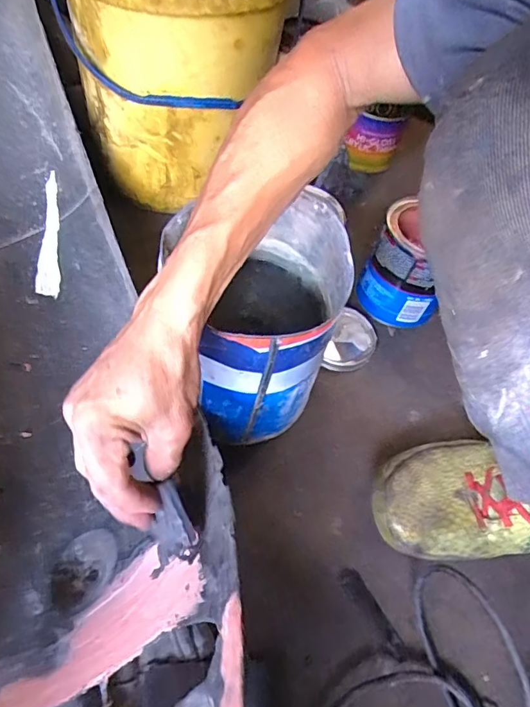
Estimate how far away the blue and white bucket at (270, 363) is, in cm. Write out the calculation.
Opposite edges: (289, 205), (289, 428)
Actual size ~ 21.3 cm
Size in pixels = 428 - 205 = 223 px
Focal length ~ 500 px
Distance = focal length * actual size / size in pixels = 500 * 21.3 / 223 = 47.8 cm
